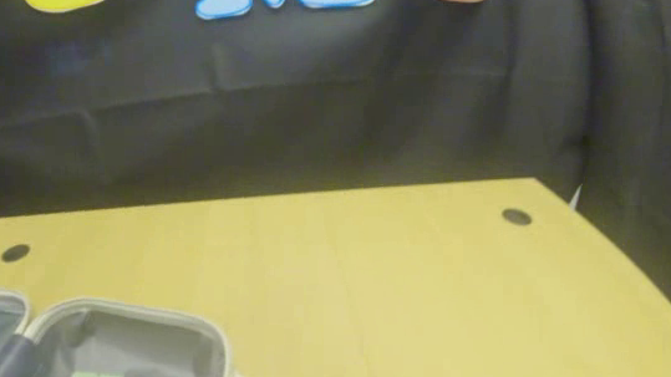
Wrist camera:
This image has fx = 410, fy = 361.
What's the range from the camera to the spot at (244, 1)? Tell me briefly. Somewhere near 64.8 cm.
In this picture, how far from the camera is the spot at (288, 80)? Tell me briefly. About 72.3 cm.
The spot at (8, 199) or the pale wooden desk at (423, 290): which one is nearer the camera? Tell me briefly. The closer one is the pale wooden desk at (423, 290).
